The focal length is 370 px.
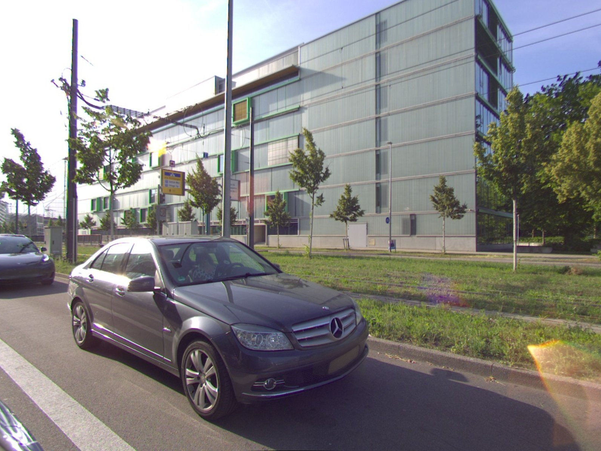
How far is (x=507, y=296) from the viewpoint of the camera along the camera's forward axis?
815 cm

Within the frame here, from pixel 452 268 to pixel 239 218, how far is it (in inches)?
1751

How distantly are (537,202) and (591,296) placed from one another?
29439 mm

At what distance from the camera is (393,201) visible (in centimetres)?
4055

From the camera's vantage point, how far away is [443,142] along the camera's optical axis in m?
37.3

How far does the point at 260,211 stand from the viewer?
178ft

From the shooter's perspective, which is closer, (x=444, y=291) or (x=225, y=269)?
(x=225, y=269)

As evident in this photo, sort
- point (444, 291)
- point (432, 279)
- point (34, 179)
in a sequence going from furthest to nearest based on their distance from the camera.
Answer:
1. point (34, 179)
2. point (432, 279)
3. point (444, 291)

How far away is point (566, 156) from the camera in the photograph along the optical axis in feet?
76.6

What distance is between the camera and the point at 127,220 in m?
69.6

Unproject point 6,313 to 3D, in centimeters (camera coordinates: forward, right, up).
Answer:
(700, -553, -161)

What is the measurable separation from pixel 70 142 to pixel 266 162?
41.3m

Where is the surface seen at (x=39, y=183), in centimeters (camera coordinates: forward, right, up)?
(1924, -1352, 213)

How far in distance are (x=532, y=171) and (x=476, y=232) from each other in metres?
23.7

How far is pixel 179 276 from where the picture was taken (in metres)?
5.56

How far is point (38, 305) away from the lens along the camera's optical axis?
771cm

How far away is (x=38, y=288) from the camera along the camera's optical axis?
399 inches

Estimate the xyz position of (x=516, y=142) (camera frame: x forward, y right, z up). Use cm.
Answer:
(1377, 788, 294)

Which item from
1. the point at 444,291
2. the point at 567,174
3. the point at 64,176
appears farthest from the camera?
the point at 567,174

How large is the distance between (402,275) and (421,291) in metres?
3.92

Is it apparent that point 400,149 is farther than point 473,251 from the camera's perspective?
Yes

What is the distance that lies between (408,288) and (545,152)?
8.00 metres

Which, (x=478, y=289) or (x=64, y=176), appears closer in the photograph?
(x=478, y=289)
